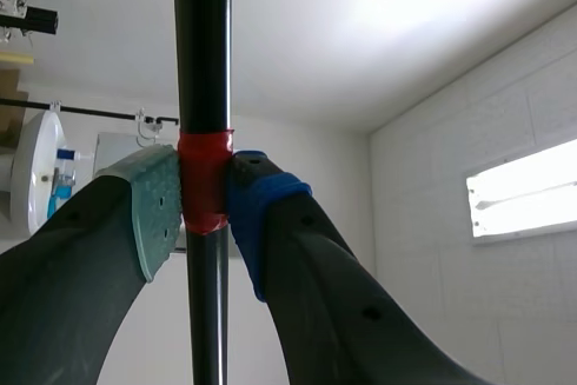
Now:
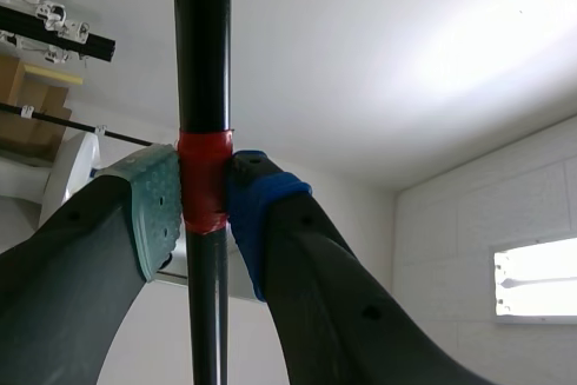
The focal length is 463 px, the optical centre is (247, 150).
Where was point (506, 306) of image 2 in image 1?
[482, 227]
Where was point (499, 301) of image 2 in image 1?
[475, 224]
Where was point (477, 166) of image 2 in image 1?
[442, 96]
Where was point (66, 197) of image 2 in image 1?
[35, 183]
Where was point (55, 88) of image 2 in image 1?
[6, 71]
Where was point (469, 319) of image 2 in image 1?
[449, 245]
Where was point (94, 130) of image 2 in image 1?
[49, 106]
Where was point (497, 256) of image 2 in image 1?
[469, 180]
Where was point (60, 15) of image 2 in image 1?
out of view
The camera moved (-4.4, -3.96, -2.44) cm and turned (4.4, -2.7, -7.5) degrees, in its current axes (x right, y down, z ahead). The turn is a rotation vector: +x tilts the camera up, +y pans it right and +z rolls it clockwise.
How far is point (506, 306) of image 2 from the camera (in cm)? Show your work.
In image 1: (482, 227)
Lens distortion: small
Corrected for the turn = (482, 227) rotated by (-4.4, 2.7, 7.5) degrees = (500, 300)
Disparity in x = 500 − 506 = -6 px, too small to triangulate
Depth ≈ 190.0 cm
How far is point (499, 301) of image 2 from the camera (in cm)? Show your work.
In image 1: (475, 224)
Lens distortion: small
Corrected for the turn = (475, 224) rotated by (-4.4, 2.7, 7.5) degrees = (493, 295)
Disparity in x = 493 − 499 = -6 px, too small to triangulate
Depth ≈ 193.9 cm
